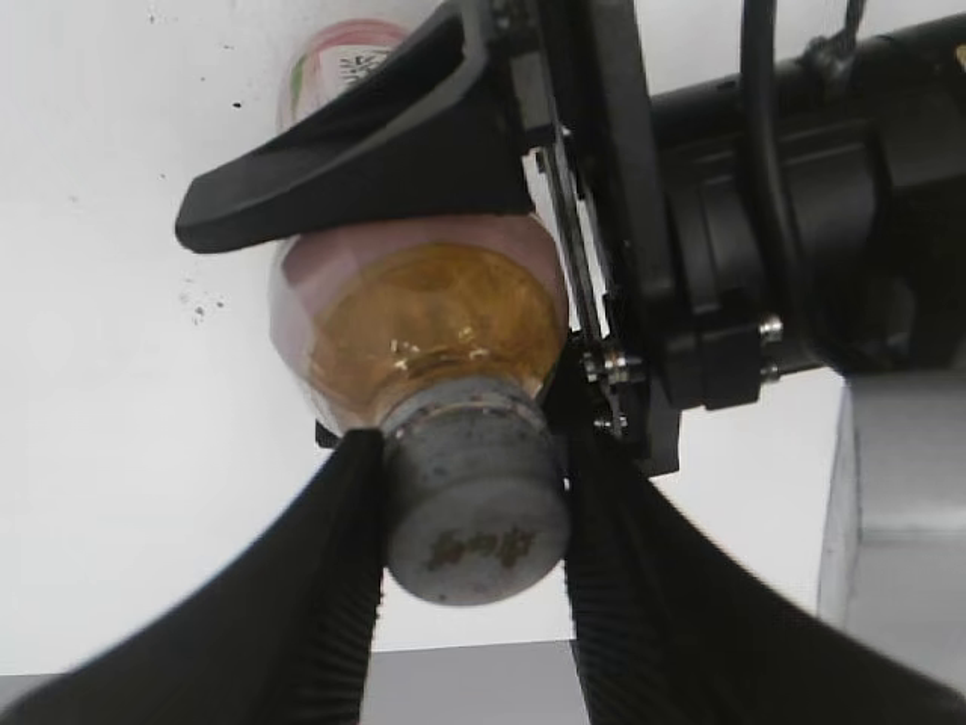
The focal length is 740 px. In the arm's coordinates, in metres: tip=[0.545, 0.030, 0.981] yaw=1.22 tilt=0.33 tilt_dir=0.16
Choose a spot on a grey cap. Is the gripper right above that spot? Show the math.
Grey cap: pixel (470, 505)
Going straight down, the gripper lands at: (479, 489)
Error right in the picture ≈ -0.003 m
Error up in the picture ≈ 0.009 m, ignoring height (the point only appears below the landing spot because of the viewpoint)
Picture right, in the arm's axes = (cos(yaw), sin(yaw)) = (cos(1.22), sin(1.22)) = (0.344, 0.939)
Picture up, in the arm's axes = (-sin(yaw), cos(yaw)) = (-0.939, 0.344)
Move = error right × picture right + error up × picture up = -0.003 × (0.344, 0.939) + 0.009 × (-0.939, 0.344) = (-0.009, 0.000) m
Goal = tip + move = (0.545, 0.030) + (-0.009, 0.000) = (0.536, 0.030) m
Distance to move = √((-0.009)² + 0.000²) = 0.009 m
Lined up (within 0.02 m)? 0.009 < 0.02, so yes
